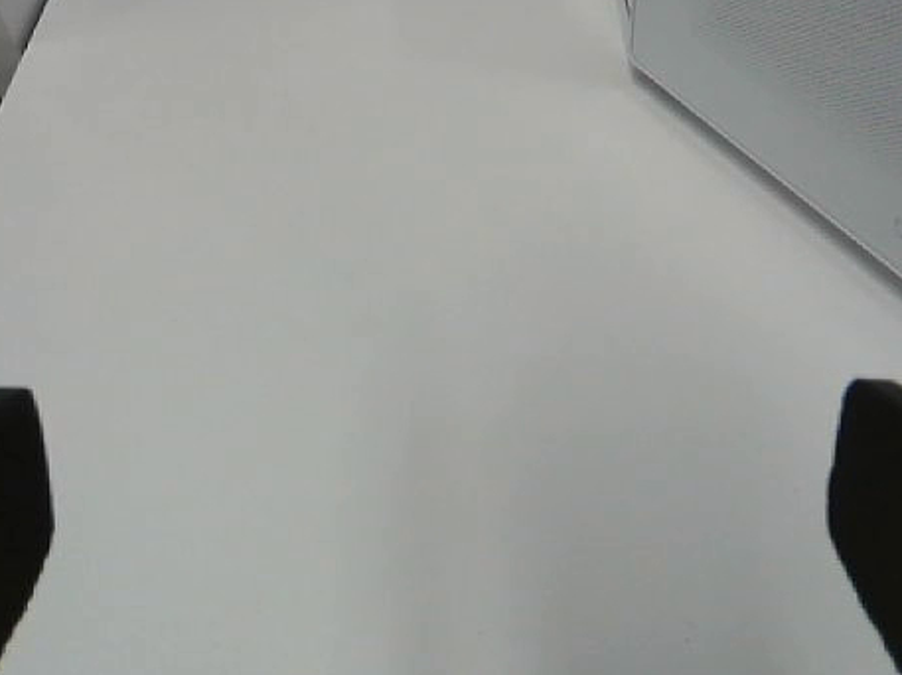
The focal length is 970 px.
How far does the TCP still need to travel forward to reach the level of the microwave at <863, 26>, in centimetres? 27
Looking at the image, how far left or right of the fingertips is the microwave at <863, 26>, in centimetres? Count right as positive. 16
